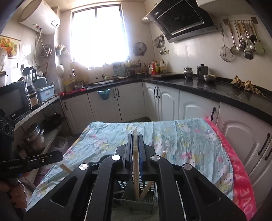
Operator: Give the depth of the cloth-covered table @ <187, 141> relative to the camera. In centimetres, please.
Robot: Looks like 40.3 centimetres.
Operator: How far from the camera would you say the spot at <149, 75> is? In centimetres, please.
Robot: About 161.1 centimetres from the camera.
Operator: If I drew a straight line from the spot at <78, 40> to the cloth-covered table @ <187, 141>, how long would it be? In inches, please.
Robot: It's about 91.2 inches.
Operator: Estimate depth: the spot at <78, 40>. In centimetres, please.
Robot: It's 147.9 centimetres away.
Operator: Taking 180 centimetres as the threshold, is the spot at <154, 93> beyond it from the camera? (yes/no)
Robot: no
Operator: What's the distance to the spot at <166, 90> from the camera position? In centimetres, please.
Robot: 98.8 centimetres.
